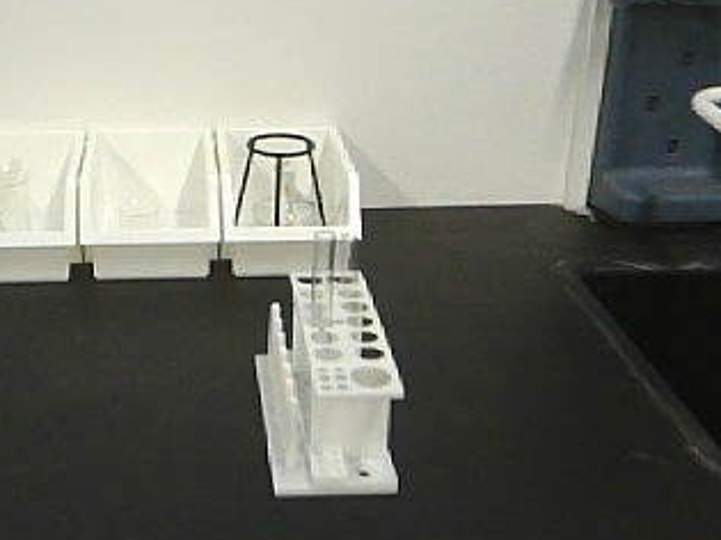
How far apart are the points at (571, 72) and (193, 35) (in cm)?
47.5
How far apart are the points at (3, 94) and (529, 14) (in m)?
0.65
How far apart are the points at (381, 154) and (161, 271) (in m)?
0.36
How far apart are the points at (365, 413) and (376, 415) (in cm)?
1.0
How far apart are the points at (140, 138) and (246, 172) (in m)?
0.14
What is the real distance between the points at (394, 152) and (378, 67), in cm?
11.0
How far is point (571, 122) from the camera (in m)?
1.43
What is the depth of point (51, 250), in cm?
124.1
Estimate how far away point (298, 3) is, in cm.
135.7
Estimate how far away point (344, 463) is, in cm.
92.3
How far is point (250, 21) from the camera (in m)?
1.36
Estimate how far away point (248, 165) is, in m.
1.42
